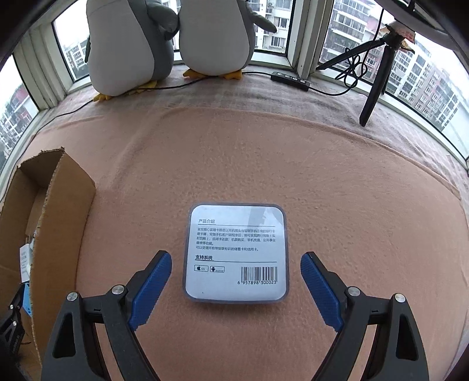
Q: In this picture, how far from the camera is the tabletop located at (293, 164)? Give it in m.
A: 0.175 m
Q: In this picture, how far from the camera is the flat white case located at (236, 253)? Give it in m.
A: 0.113 m
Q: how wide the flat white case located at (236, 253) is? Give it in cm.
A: 6.8 cm
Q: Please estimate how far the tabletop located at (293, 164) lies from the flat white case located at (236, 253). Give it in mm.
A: 111 mm
